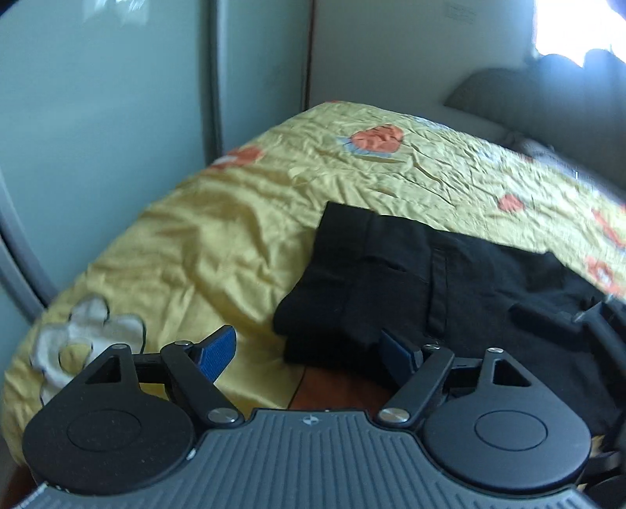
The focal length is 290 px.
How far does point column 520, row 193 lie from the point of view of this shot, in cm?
The depth is 43.1 centimeters.
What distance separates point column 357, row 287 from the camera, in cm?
Depth: 20.8 centimeters.
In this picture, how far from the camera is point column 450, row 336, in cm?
Looks like 18.7 centimeters.
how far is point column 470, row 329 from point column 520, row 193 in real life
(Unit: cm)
The distance is about 40.5 centimeters.
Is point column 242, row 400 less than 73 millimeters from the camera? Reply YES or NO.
NO.
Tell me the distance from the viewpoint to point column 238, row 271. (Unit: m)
Somewhere near 0.221 meters.
